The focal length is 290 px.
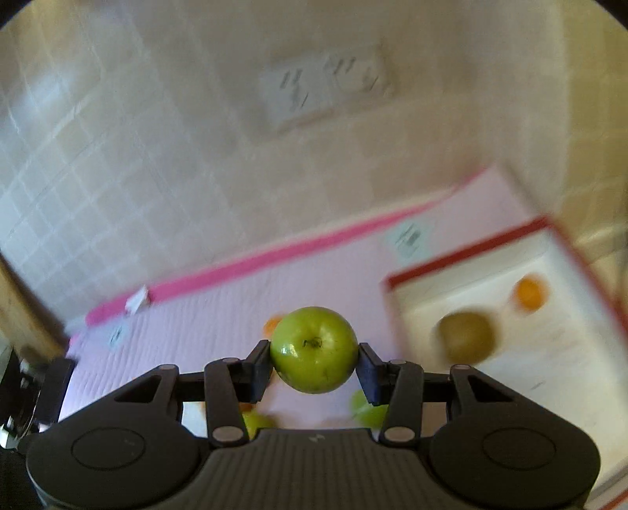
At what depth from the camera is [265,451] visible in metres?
0.049

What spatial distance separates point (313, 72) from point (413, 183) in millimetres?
238

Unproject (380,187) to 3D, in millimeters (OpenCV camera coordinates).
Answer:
(102, -146, 449)

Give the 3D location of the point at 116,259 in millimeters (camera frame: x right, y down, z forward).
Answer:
(-400, -37, 484)

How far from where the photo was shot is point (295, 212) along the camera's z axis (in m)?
0.467

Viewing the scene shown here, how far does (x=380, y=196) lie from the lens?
459 mm

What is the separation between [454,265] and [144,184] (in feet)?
1.527

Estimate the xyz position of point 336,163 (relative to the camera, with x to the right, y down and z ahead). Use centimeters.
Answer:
(2.9, -17.2, 41.7)

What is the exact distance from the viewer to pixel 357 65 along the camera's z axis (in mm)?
317

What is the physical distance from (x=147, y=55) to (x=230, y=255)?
372 millimetres

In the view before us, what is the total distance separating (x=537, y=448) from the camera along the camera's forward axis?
0.040 metres

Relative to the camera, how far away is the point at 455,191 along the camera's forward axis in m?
0.397

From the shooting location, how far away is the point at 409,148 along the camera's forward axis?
1.331 feet

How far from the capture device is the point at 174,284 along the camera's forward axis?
1.713 feet

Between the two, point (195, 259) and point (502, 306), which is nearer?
point (502, 306)

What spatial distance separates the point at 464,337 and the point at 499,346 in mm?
55

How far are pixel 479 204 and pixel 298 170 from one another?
0.273m

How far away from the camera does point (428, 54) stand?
0.305 metres

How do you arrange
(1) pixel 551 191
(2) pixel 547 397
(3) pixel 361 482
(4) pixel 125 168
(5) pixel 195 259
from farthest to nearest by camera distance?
(5) pixel 195 259
(4) pixel 125 168
(1) pixel 551 191
(2) pixel 547 397
(3) pixel 361 482

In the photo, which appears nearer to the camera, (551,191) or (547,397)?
(547,397)

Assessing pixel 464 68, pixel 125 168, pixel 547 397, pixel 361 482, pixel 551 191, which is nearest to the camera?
pixel 361 482

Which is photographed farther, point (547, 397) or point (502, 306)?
point (502, 306)

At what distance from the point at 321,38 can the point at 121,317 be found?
25.40 inches
